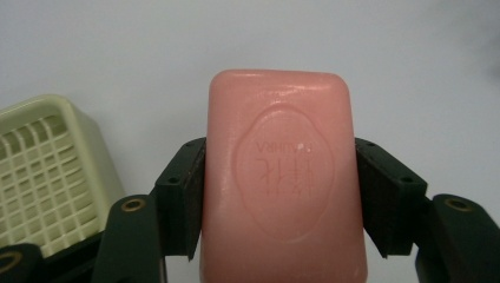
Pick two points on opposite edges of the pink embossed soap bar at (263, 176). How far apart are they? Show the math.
Real size ≈ 4.4 cm
Opposite edges: (205, 176), (356, 176)
Size in the image = 356 − 205 = 151 px
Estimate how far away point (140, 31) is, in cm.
24.3
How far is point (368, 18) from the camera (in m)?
0.261
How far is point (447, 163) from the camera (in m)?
0.197
